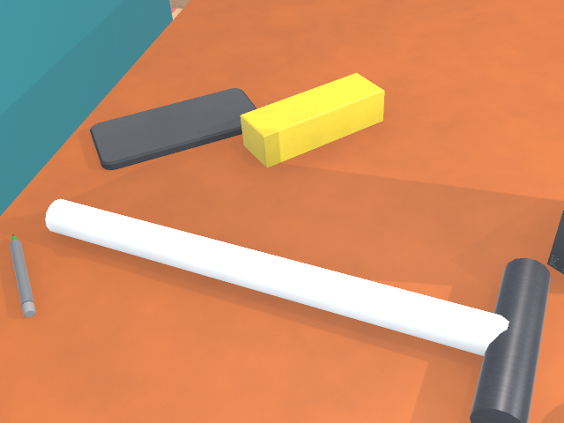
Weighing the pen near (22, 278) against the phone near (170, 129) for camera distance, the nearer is the pen.
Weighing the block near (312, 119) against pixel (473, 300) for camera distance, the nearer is pixel (473, 300).
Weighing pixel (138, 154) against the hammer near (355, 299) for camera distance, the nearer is the hammer near (355, 299).
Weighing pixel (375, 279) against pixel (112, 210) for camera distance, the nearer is pixel (375, 279).
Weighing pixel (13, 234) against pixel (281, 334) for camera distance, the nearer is pixel (281, 334).
